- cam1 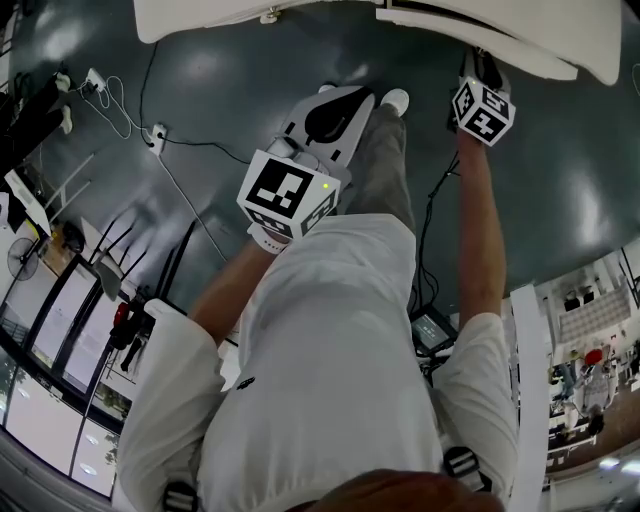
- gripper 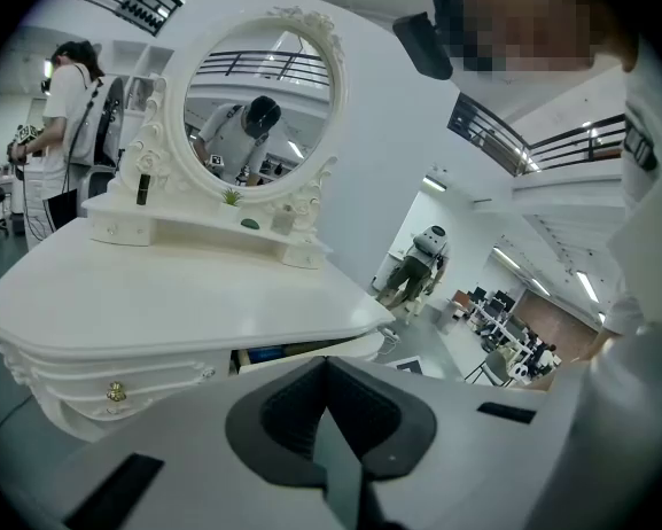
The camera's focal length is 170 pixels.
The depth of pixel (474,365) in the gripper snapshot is 2.39 m.
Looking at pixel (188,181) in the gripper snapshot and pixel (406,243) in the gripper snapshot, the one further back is pixel (406,243) in the gripper snapshot.
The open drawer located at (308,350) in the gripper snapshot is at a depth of 0.34 m.
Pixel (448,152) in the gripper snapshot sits 2.00 m from the camera.
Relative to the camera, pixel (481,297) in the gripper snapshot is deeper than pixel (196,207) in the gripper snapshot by 3.57 m.
